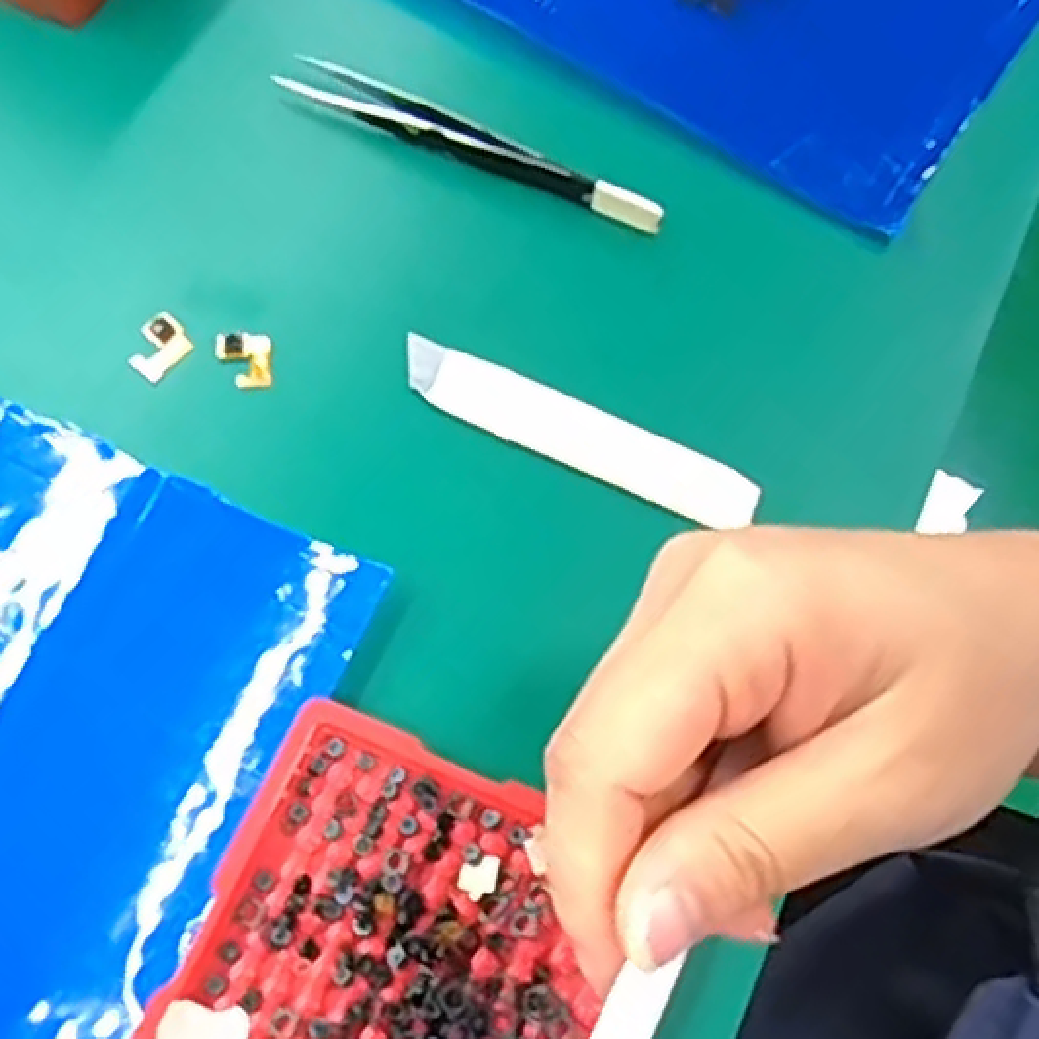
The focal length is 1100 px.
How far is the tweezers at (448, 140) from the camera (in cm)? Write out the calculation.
Edge pixels: (273, 77), (659, 232)
True span across the view ≈ 12.9 cm
Span in pixels = √((659 − 273)² + (232 − 77)²) = 416 px
Depth = focal length × true span ÷ span in pixels = 1100 × 12.9 ÷ 416 = 34.1 cm
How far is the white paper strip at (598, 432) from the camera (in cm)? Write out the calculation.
Edge pixels: (407, 363), (754, 512)
True span across the view ≈ 10.3 cm
Span in pixels = √((754 − 407)² + (512 − 363)²) = 378 px
Depth = focal length × true span ÷ span in pixels = 1100 × 10.3 ÷ 378 = 30.0 cm
